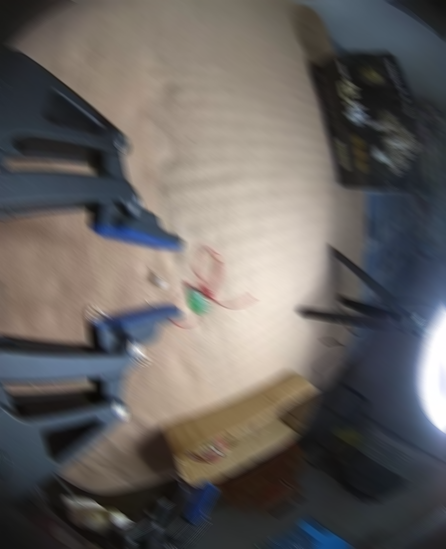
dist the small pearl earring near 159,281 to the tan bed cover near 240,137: 0.17 metres
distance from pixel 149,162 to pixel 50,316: 0.17 metres
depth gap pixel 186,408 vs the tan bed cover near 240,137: 0.06 metres
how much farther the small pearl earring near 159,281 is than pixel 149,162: 0.03 metres
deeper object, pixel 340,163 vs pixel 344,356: pixel 344,356
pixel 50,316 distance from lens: 0.14 metres
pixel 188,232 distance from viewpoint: 0.19 metres
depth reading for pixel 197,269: 0.21 metres
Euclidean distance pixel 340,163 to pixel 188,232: 0.27 metres
